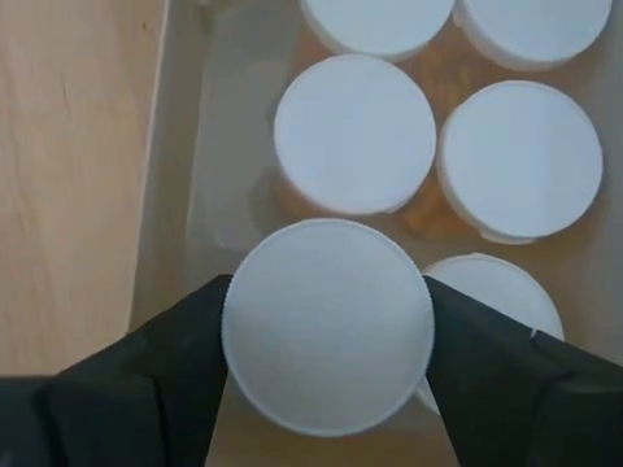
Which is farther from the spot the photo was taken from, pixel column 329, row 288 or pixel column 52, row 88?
pixel column 52, row 88
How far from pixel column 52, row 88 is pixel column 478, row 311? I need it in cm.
18.5 centimeters
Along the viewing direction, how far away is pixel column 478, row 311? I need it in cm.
8.6 centimeters
